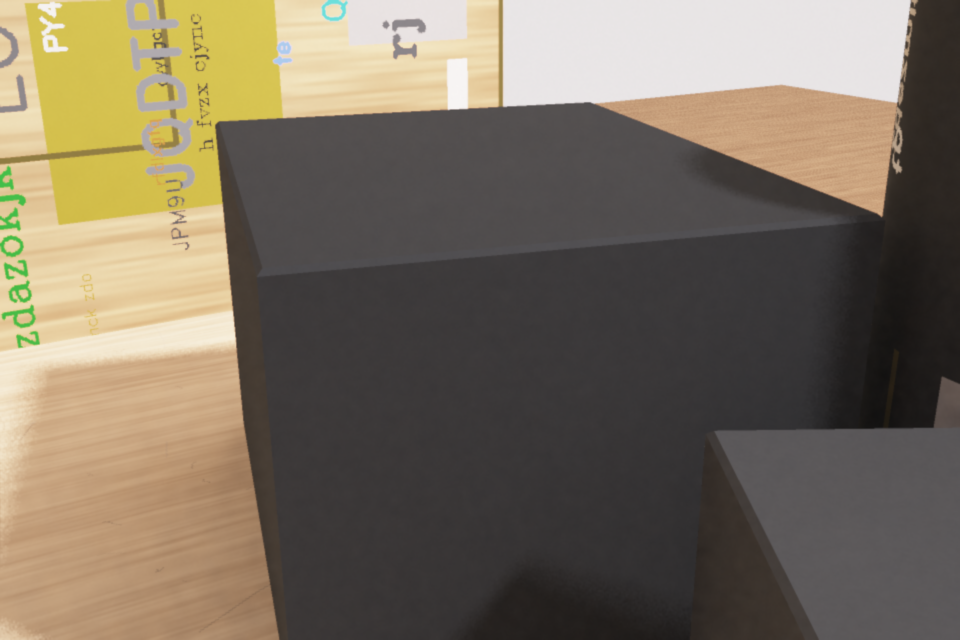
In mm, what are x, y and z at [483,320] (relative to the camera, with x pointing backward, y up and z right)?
(-133, 0, 0)

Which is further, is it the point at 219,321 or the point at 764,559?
the point at 219,321

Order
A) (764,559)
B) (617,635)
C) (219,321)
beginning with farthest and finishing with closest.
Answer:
(219,321)
(617,635)
(764,559)

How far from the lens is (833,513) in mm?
108

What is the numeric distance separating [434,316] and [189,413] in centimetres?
14.1

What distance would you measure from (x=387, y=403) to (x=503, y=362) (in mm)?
16

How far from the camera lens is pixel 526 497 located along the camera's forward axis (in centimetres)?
14.4

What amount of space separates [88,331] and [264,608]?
0.223 metres

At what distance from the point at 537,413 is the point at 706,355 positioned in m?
0.025

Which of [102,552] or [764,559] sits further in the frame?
[102,552]

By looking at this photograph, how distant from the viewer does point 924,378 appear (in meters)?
0.154

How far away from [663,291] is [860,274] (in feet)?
0.100

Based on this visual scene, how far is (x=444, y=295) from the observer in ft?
0.427

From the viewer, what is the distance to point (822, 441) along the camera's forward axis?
0.123 metres

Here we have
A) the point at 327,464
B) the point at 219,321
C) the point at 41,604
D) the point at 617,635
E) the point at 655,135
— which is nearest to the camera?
the point at 327,464

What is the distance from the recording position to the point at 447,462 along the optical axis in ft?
0.454

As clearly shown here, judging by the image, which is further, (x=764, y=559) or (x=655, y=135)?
(x=655, y=135)

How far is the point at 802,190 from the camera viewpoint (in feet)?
0.519

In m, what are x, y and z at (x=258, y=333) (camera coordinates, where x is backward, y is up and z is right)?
(-0.133, -0.002, -0.028)

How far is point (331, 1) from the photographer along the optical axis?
0.380 m

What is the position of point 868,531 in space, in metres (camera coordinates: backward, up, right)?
(-0.105, -0.021, 0.039)

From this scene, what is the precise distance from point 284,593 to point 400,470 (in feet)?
0.075

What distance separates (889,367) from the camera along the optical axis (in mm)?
163
